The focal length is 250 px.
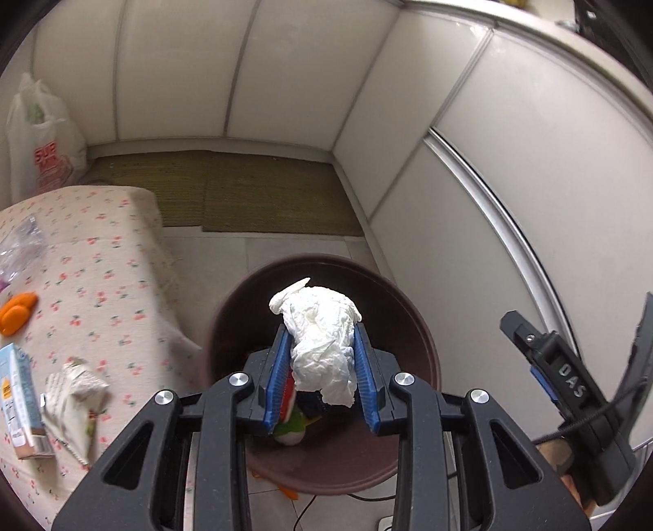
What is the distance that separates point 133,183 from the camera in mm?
586

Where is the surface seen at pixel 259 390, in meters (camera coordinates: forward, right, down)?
(0.073, -0.020, 0.039)

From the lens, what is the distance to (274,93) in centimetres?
62.9

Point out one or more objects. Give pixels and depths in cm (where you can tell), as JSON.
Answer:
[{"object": "brown waste bin", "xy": [412, 327], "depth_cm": 28.9}, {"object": "crumpled white tissue", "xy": [323, 355], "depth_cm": 10.0}, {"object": "white shopping bag", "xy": [41, 143]}, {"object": "plastic bottle", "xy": [21, 245]}, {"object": "crumpled wrapper", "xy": [72, 396]}, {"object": "woven mat", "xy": [253, 192], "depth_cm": 72.6}]

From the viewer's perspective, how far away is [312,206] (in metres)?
0.780

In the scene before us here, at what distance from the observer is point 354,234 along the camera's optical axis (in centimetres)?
77.2

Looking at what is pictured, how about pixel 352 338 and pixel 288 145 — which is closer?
pixel 352 338

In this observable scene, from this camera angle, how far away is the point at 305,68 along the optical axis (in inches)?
22.53

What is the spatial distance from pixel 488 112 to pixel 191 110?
30.99 inches

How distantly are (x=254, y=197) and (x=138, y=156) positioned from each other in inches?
19.22

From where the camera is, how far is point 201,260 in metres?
0.545

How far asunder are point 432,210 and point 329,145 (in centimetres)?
55.7

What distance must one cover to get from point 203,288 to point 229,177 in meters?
0.405

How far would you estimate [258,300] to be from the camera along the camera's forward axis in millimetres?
266

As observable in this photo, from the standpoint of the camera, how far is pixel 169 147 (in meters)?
0.682

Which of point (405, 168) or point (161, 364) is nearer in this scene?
point (161, 364)

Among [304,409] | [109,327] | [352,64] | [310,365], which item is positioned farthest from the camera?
[352,64]

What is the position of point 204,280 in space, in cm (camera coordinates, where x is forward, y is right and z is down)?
(52.2, -26.2, 2.1)
